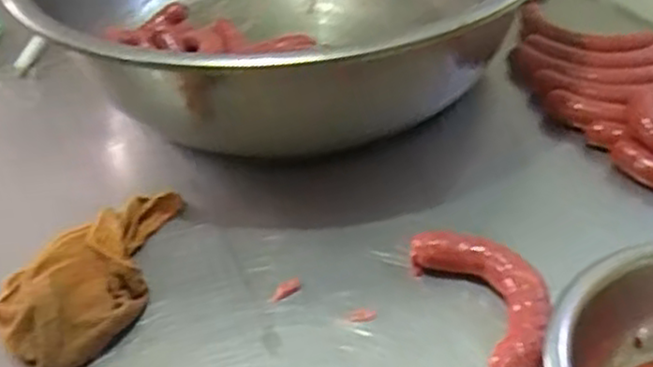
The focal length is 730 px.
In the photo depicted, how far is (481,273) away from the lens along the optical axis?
0.760 metres

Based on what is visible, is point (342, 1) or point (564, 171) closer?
point (564, 171)

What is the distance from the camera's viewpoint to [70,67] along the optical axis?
85.0 centimetres

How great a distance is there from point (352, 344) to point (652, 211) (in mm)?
425

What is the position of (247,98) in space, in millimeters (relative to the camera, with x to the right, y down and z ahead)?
(-97, -104, 907)

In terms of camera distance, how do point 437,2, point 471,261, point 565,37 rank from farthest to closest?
point 437,2, point 565,37, point 471,261

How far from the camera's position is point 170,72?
842 mm

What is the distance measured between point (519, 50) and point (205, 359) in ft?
2.108

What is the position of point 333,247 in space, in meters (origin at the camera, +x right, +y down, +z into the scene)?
(0.008, 0.074, 0.843)

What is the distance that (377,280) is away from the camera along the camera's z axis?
790 mm

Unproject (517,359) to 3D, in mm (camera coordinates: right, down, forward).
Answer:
(177, 162, 670)

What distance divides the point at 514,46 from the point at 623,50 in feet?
0.518

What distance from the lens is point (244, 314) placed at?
2.611 ft

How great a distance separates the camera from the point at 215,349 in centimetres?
78.3

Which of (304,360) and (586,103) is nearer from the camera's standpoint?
(304,360)

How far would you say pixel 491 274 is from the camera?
75.6cm

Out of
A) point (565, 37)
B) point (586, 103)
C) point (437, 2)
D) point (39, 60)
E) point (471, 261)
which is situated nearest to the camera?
point (471, 261)

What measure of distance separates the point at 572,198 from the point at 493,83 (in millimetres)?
278

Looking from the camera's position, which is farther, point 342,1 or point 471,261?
point 342,1

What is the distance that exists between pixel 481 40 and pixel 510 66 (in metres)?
0.222

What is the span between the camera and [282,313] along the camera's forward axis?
31.38 inches

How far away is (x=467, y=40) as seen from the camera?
2.977 ft

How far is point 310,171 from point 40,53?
438 millimetres
